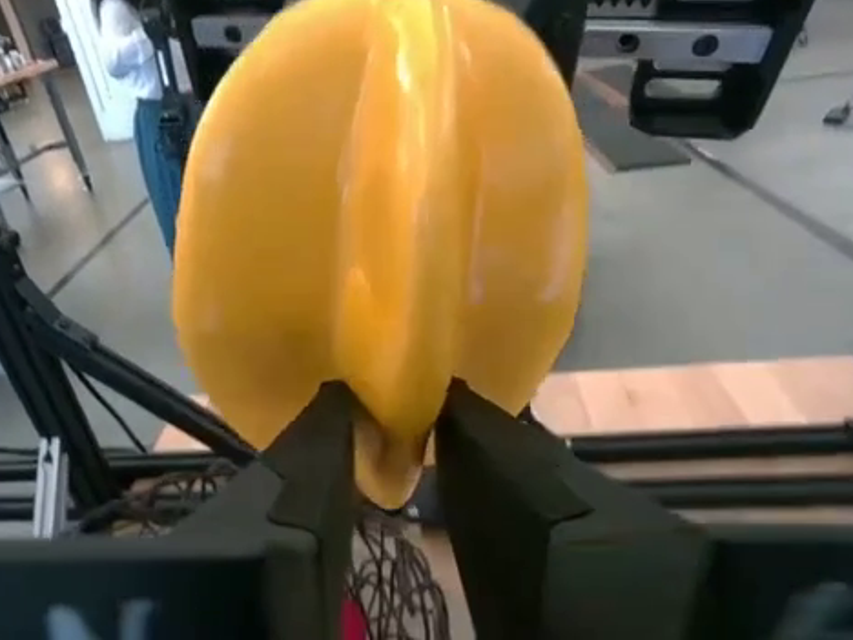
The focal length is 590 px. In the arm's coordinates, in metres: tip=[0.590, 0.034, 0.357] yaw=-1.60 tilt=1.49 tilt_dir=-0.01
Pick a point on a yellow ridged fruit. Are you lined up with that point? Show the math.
Yellow ridged fruit: at (380, 254)
Spot straight below the gripper: (398, 409)
Gap right in the picture ≈ 0.000 m
Gap up in the picture ≈ -0.007 m (as if seen from straight overhead; perspective puts the point's pixel above the landing spot)
Picture right, in the arm's axes = (cos(yaw), sin(yaw)) = (cos(-1.60), sin(-1.60)) = (-0.029, -1.000)
Picture up, in the arm's axes = (-sin(yaw), cos(yaw)) = (1.000, -0.029)
Move = gap right * picture right + gap up * picture up = 0.000 * (-0.029, -1.000) + (-0.007) * (1.000, -0.029) = (-0.007, 0.000) m
Target = tip + move = (0.590, 0.034) + (-0.007, 0.000) = (0.583, 0.034) m
Length of the move = sqrt((-0.007)^2 + 0.000^2) = 0.007 m
Lined up (within 0.02 m)? 0.007 < 0.02, so yes
